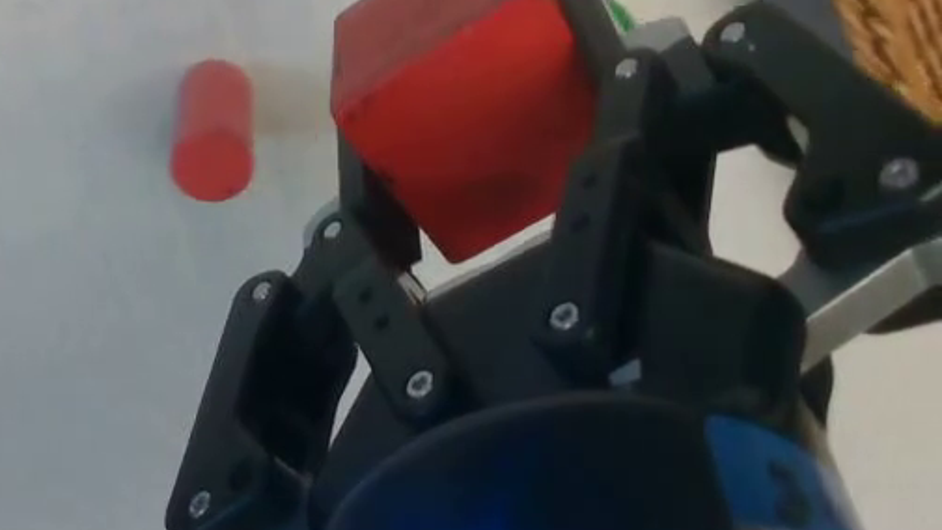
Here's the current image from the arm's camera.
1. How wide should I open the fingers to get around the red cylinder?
2.6 cm
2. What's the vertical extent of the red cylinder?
6.0 cm
